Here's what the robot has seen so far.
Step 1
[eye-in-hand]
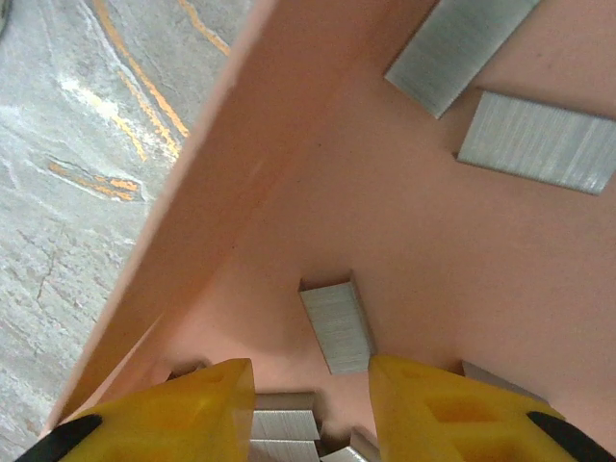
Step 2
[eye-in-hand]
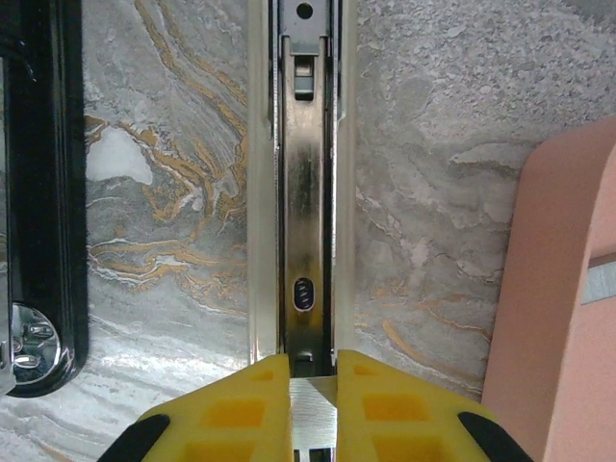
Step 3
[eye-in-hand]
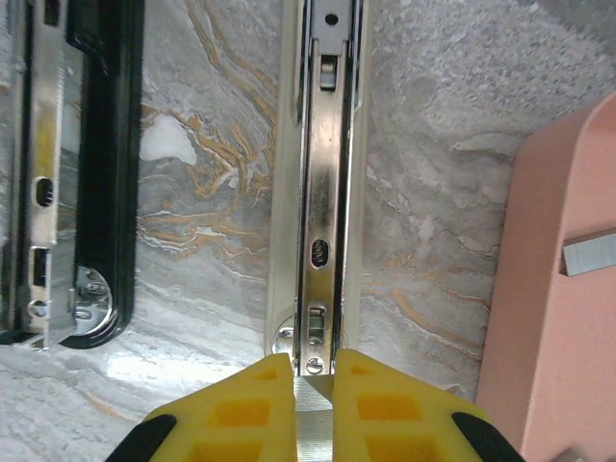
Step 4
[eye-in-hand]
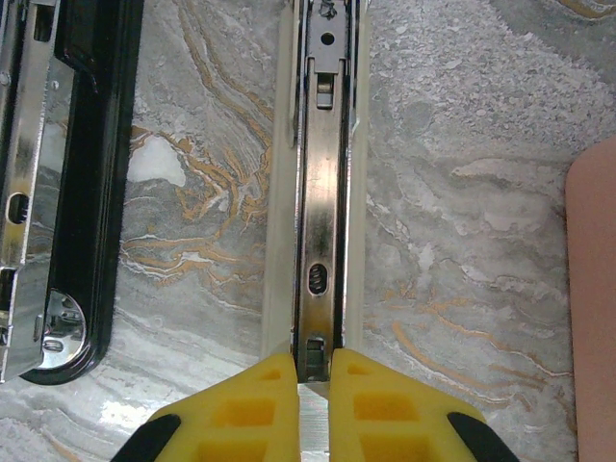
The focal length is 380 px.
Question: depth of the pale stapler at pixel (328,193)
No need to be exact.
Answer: 4 in

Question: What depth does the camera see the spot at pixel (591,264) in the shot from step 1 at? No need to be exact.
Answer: 3 in

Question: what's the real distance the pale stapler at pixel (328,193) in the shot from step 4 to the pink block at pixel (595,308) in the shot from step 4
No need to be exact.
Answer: 4 in

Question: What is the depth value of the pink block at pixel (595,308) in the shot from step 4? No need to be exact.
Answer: 5 in

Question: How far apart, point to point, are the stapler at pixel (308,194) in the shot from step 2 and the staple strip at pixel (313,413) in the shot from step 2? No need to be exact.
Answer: 2 in

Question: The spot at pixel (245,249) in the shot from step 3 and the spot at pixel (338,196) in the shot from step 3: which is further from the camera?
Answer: the spot at pixel (245,249) in the shot from step 3

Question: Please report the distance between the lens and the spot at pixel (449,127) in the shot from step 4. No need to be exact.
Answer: 5 in

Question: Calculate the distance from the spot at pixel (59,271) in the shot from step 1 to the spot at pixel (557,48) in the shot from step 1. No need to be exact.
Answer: 5 in

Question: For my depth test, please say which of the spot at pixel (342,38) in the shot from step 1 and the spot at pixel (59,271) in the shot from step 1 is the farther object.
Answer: the spot at pixel (59,271) in the shot from step 1

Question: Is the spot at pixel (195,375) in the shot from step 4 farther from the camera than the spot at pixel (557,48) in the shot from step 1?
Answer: yep

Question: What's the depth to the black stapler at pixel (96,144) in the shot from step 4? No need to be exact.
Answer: 5 in

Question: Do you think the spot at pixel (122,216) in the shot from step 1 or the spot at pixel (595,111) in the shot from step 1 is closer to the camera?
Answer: the spot at pixel (595,111) in the shot from step 1

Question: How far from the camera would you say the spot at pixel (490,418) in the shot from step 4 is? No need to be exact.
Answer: 5 in

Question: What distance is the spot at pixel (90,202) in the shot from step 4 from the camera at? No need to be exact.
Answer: 5 in

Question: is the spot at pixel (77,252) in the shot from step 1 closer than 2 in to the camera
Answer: nope

